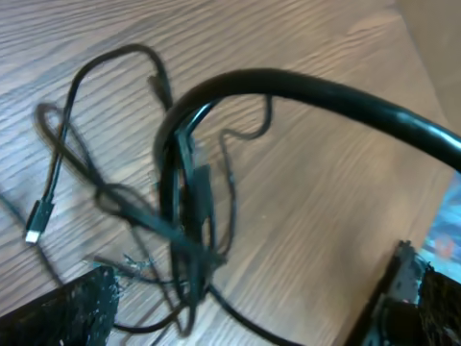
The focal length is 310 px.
**Question:** Is the gap between the fingertips and the small plug located at 39,214 smaller than 20 in?
**Answer:** Yep

